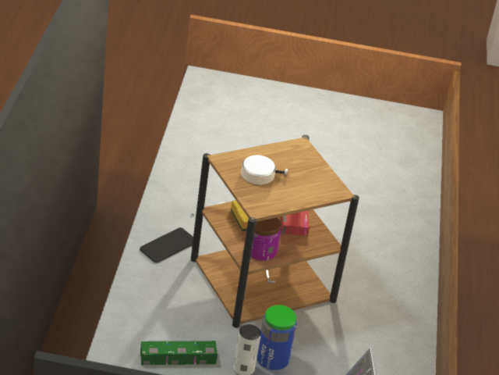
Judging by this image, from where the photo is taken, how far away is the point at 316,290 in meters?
3.329

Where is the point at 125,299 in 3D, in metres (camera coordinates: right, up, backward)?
(-0.325, -0.292, -3.226)

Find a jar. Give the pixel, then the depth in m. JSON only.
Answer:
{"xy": [277, 337], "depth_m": 3.014}

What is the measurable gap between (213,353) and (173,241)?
1.524ft

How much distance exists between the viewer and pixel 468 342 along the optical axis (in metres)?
4.264

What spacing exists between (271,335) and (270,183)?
0.380 meters

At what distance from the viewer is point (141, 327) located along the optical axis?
3.152 metres

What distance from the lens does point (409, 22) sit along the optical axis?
5992 mm

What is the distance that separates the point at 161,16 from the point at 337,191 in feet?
9.306

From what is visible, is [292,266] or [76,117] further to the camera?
[76,117]

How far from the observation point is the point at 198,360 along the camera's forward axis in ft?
10.054

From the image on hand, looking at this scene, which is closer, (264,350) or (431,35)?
(264,350)

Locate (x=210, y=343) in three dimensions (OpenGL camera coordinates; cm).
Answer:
(-9.8, -38.8, -308.4)

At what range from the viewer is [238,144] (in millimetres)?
3834

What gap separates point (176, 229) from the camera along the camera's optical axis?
3463 mm

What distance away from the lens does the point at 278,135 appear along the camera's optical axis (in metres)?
3.897

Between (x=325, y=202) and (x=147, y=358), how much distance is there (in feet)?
1.915

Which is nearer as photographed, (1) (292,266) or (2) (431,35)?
(1) (292,266)
